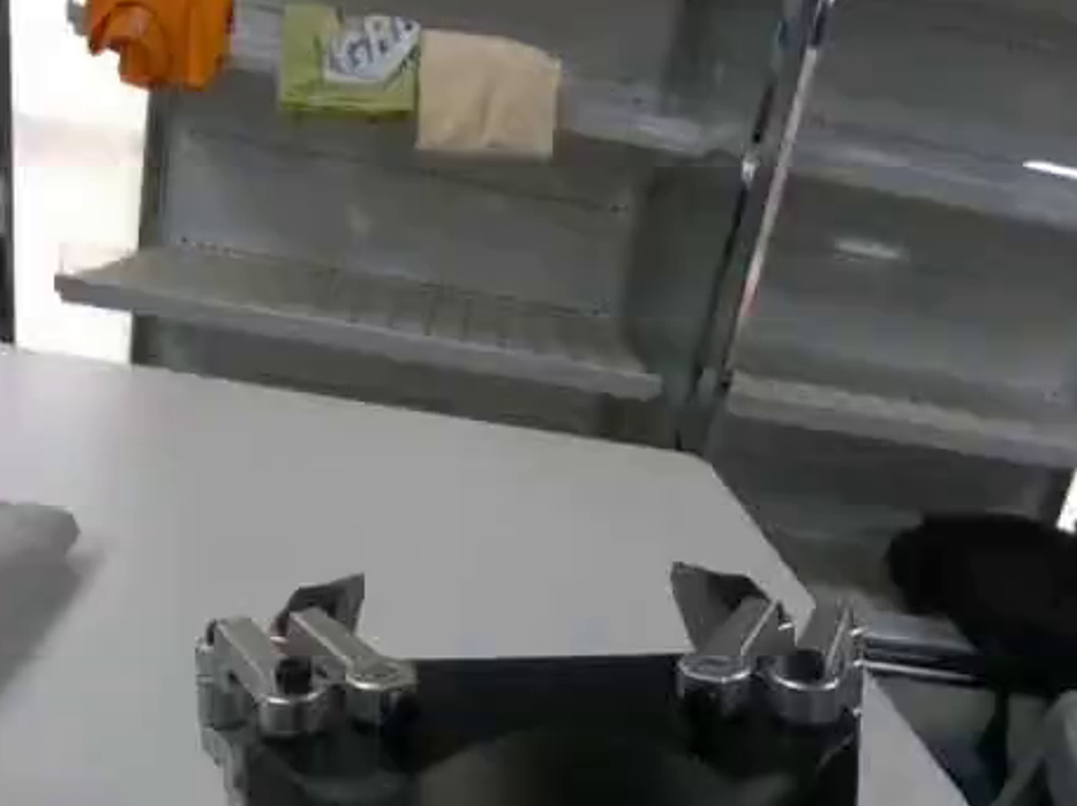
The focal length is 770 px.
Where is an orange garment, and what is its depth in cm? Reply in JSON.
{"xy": [158, 19], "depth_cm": 98.0}
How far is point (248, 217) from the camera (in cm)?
143.3
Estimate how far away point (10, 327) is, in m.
1.024
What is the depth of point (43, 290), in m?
1.697
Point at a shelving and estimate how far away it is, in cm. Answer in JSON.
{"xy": [415, 323], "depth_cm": 119.7}
